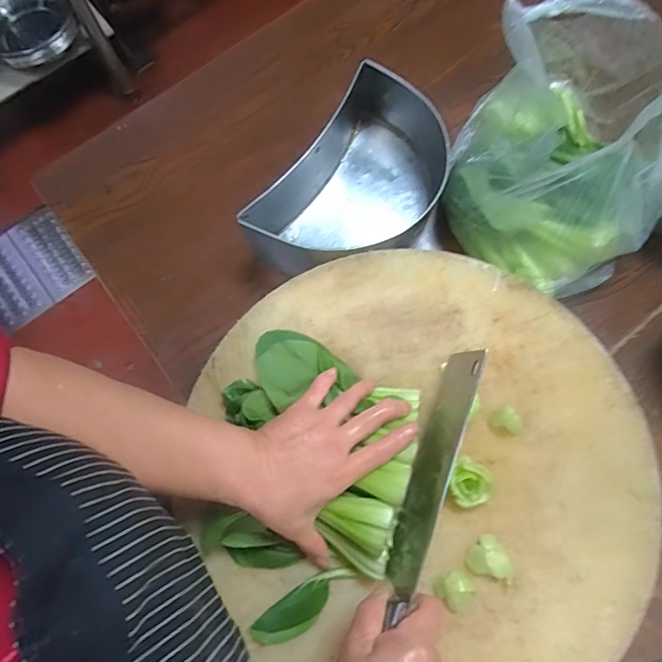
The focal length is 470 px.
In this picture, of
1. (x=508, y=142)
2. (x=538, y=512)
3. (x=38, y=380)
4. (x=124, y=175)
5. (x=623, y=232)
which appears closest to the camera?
(x=38, y=380)

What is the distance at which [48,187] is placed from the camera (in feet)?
1.898

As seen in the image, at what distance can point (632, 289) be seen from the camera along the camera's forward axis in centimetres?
52.9

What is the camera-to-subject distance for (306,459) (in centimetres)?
35.2

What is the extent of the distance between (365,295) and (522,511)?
0.758 feet

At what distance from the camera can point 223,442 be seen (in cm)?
33.3

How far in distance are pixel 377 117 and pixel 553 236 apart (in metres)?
0.257

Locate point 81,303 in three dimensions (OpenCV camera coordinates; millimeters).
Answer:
(-692, -76, 1307)

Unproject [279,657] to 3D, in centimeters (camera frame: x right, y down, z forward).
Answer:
(-4.0, 25.8, 37.3)

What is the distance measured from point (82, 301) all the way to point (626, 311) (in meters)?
1.284

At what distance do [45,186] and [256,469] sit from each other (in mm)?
474

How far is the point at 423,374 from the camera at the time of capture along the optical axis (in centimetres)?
42.9

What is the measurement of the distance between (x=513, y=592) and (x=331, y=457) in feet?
0.620

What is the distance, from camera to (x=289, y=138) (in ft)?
1.926

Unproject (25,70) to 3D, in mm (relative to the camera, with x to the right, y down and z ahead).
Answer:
(-762, -651, 1178)

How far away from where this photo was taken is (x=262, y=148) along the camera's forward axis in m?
0.586

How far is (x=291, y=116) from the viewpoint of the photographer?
59.4 centimetres

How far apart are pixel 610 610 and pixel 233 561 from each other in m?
0.305

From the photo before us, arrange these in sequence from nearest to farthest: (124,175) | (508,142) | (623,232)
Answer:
(623,232), (508,142), (124,175)

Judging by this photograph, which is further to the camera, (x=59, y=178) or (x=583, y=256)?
(x=59, y=178)

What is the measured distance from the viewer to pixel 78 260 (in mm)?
1310

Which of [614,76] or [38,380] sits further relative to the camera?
[614,76]

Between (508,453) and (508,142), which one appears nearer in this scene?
(508,453)
